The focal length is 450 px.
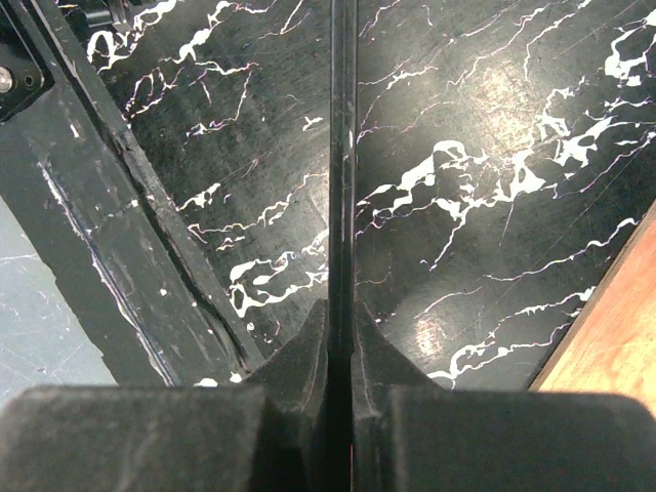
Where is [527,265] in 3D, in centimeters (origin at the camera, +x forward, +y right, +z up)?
(29.8, 13.7, -1.4)

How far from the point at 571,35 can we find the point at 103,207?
1.213 ft

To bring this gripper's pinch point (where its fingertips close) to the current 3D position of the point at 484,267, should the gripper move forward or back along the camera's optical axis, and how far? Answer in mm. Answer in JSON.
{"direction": "forward", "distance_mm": 157}

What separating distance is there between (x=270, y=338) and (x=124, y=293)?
13.8 cm

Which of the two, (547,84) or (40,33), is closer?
(547,84)

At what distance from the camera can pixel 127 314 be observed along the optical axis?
0.397 metres

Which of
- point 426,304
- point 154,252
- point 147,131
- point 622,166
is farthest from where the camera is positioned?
point 154,252

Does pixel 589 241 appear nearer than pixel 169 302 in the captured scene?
Yes

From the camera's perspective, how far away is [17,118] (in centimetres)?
38.1

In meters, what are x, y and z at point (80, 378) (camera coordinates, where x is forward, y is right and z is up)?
(0.430, -0.236, -0.127)

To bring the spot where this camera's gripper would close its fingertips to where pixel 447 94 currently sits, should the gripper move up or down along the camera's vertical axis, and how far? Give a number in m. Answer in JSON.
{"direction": "up", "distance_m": 0.118}

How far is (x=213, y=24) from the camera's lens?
1.043ft

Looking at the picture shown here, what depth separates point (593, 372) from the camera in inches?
11.44

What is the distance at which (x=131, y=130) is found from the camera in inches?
14.03

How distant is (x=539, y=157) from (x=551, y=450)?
28.7 centimetres

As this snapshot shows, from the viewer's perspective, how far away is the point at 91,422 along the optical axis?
0.033 meters

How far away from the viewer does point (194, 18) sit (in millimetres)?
321

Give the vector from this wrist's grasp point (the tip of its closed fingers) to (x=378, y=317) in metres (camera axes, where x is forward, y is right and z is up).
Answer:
(0.187, 0.040, -0.035)

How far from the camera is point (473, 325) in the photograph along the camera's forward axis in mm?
318

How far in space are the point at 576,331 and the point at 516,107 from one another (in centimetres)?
15.4

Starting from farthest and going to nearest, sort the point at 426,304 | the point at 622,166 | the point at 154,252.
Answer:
1. the point at 154,252
2. the point at 426,304
3. the point at 622,166

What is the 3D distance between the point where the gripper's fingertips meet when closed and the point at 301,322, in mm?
211

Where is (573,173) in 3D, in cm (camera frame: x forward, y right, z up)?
(27.8, 15.8, 4.6)

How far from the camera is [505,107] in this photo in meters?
0.280

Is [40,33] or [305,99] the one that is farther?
[40,33]

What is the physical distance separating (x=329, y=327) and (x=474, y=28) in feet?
0.790

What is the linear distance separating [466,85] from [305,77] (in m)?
0.109
